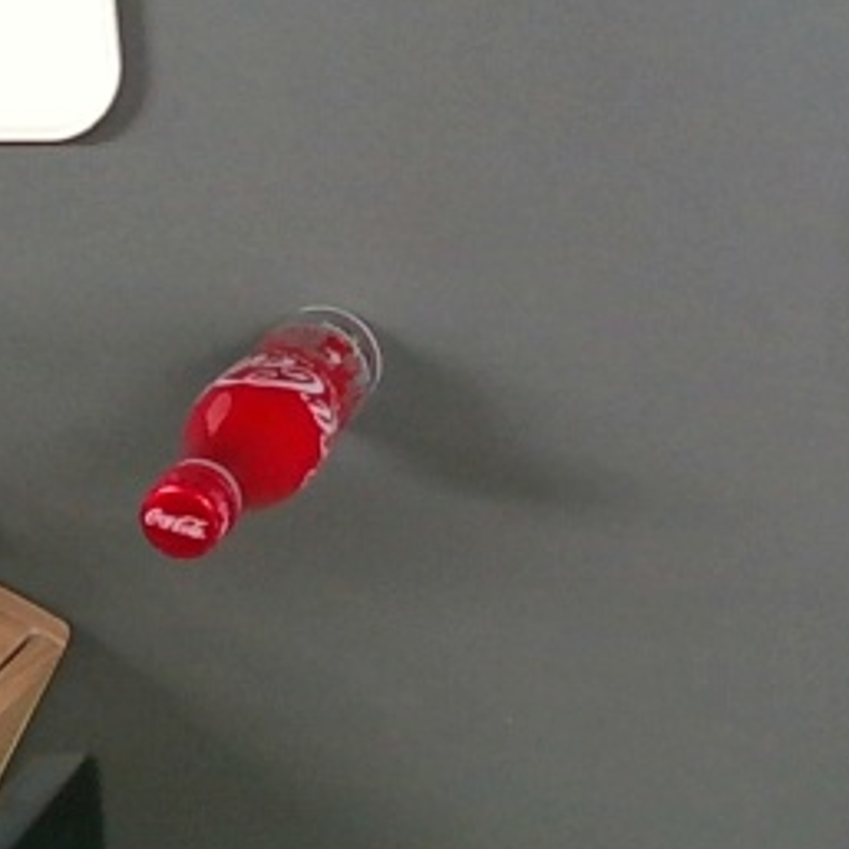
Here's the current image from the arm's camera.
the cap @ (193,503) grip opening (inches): 1.3
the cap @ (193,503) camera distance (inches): 16.1
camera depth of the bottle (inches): 18.0
